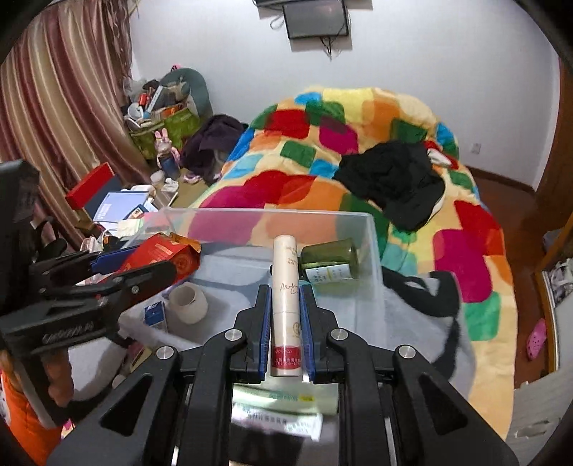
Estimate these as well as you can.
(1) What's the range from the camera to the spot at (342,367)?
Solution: Depth: 2.5 in.
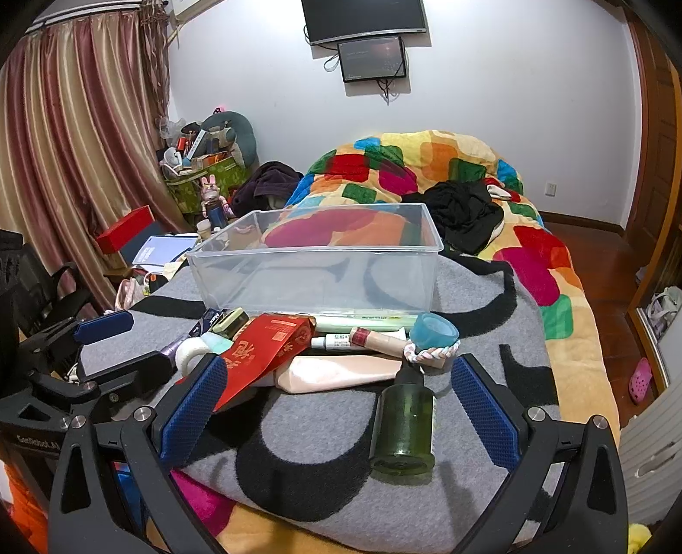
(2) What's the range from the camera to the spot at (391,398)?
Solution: Depth: 6.1 in.
